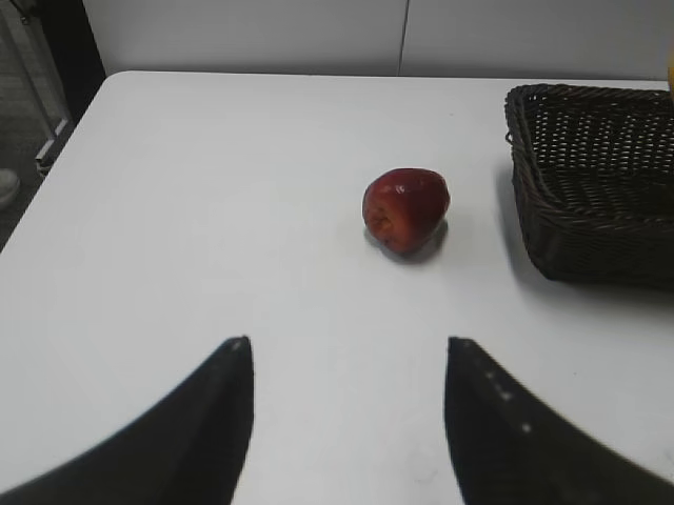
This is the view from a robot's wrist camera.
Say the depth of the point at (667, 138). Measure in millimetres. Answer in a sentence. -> The point at (667, 138) is at a depth of 496 mm.
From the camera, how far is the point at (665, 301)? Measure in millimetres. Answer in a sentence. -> The point at (665, 301) has a depth from the camera of 417 mm.
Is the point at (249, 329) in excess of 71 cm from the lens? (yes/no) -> no
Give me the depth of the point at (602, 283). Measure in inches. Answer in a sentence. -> The point at (602, 283) sits 17 in from the camera.
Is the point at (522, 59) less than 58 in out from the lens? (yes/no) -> yes
